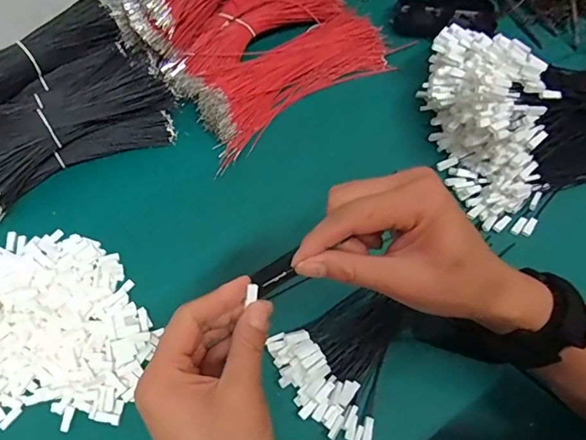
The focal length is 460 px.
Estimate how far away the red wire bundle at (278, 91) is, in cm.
49.9
